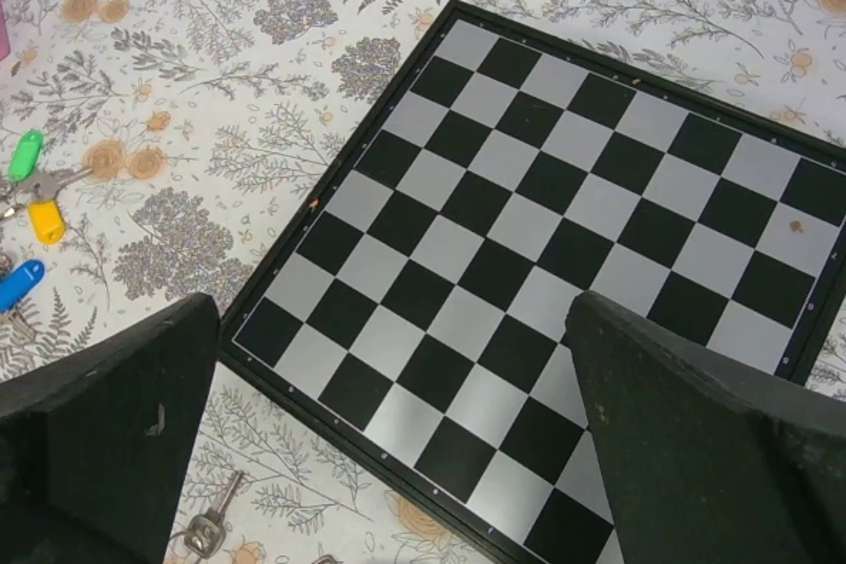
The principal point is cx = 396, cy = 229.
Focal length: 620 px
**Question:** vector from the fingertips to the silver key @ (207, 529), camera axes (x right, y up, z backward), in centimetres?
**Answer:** [-11.7, -16.8, -23.1]

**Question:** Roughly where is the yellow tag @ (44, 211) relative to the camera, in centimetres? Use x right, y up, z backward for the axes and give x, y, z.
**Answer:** [-28.3, 1.4, -49.3]

